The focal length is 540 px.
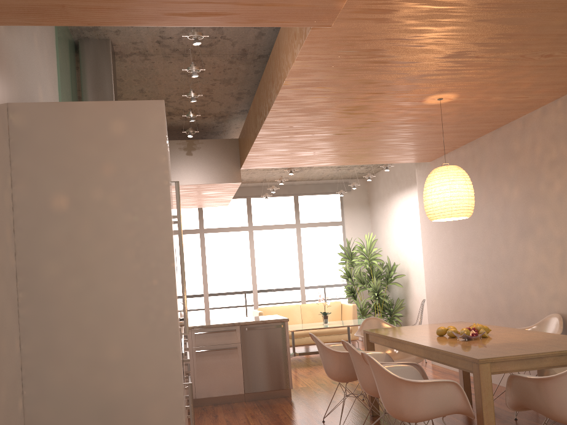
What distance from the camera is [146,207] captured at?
260cm

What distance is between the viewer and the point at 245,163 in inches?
264

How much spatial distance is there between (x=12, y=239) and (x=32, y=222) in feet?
0.38

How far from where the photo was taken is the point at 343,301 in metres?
11.6

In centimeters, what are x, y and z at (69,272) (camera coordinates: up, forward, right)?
(-28, 250, -100)

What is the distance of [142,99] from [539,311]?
461cm

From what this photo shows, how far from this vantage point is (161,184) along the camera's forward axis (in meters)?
2.63

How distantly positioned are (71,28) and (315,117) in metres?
2.13

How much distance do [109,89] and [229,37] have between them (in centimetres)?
108

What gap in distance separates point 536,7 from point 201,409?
473cm

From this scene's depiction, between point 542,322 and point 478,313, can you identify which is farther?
point 478,313

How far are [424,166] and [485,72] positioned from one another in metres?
3.54

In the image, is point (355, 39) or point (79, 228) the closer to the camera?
point (79, 228)

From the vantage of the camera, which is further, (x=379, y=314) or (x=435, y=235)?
(x=379, y=314)

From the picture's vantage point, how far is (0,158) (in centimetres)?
237

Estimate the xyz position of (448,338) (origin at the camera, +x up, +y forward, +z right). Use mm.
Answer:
(-977, 4185, 1282)

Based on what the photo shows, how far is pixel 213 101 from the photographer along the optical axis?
6203mm

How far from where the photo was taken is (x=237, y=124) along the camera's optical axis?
7187 millimetres

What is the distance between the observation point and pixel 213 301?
1105 cm

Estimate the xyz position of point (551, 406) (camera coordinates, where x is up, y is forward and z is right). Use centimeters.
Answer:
(-111, 305, 152)

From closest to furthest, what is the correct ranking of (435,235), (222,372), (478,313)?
1. (222,372)
2. (478,313)
3. (435,235)

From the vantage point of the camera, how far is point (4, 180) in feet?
7.89

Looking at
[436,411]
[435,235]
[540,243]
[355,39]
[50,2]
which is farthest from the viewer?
[435,235]
